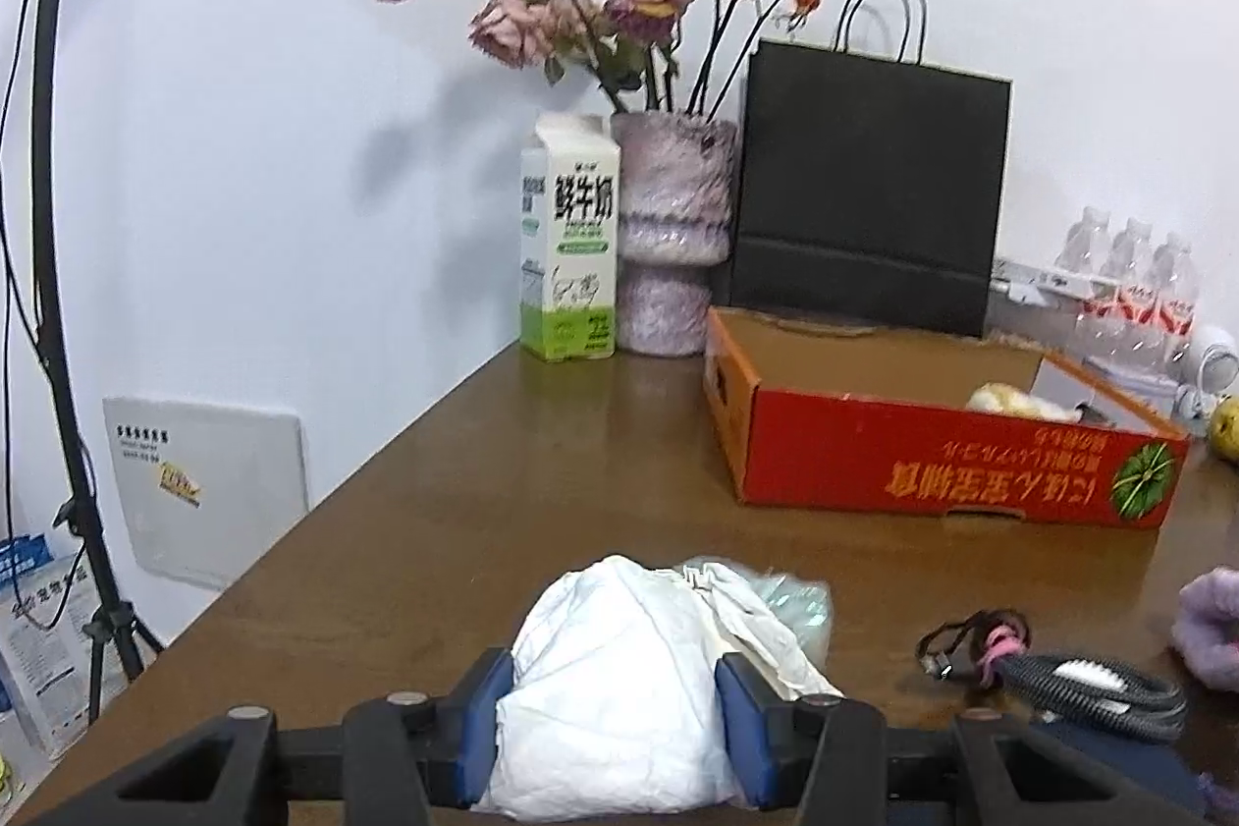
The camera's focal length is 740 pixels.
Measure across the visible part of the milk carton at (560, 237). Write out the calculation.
True size: about 8.8 cm
Endpoints: (521, 237), (615, 238)
Size in pixels = sqrt((615 - 521)^2 + (238 - 237)^2) = 94 px
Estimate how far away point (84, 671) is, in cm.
107.4
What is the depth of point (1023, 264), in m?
0.625
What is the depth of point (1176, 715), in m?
0.207
